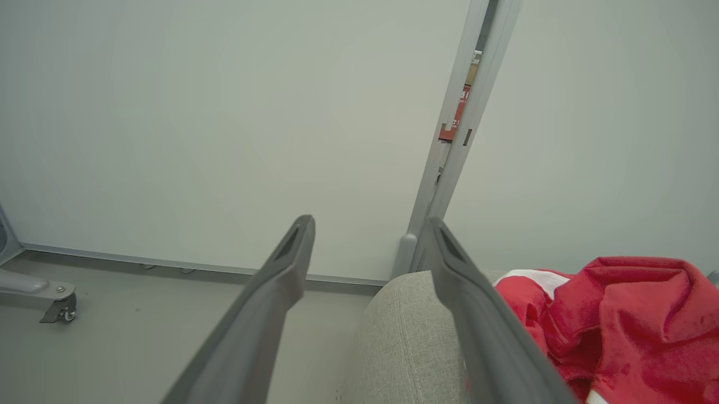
(1) Depth reading at the spot at pixel x=425, y=146? I need it in m. Answer in a sentence.
Solution: In camera coordinates, the spot at pixel x=425, y=146 has a depth of 0.57 metres.
(2) Length of the straight line joining the spot at pixel x=574, y=87 and the spot at pixel x=176, y=33? I need it in m. Answer in a sentence.
Solution: The Euclidean distance from the spot at pixel x=574, y=87 to the spot at pixel x=176, y=33 measures 0.74 metres.
(3) Which has the larger distance to the camera, the seat or the spot at pixel x=647, y=33? Answer in a sentence.
Solution: Comparing the seat with the spot at pixel x=647, y=33, the object at greater depth is the spot at pixel x=647, y=33.
